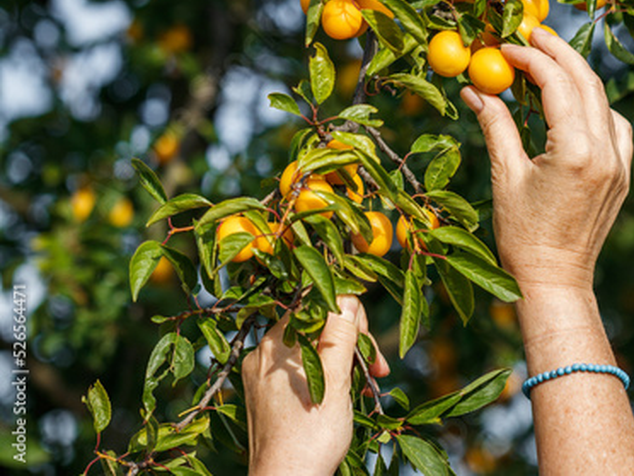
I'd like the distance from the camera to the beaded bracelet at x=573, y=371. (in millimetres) 746 mm
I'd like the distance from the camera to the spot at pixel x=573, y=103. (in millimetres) 761 mm
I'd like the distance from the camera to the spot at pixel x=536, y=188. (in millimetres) 768 mm
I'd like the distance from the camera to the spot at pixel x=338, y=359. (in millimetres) 748 mm
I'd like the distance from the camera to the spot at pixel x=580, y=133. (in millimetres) 754 mm
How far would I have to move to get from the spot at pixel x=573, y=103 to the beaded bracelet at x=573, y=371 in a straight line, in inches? 6.7 in
